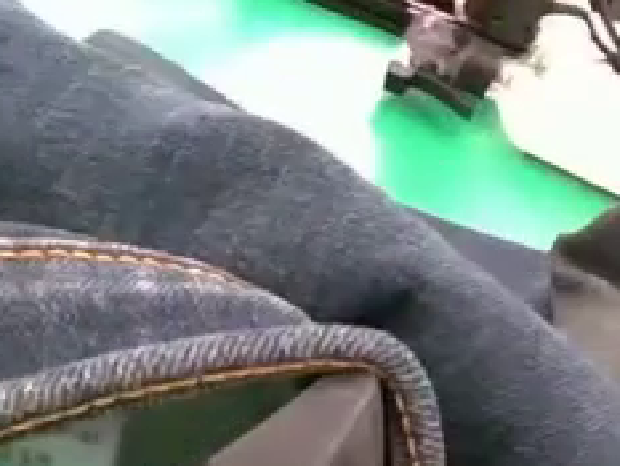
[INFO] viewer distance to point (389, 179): 44 cm
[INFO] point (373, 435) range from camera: 9 cm
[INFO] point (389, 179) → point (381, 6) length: 17 cm
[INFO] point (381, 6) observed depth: 56 cm
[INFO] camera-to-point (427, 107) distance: 51 cm
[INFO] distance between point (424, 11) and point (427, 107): 7 cm
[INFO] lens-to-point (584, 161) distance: 50 cm
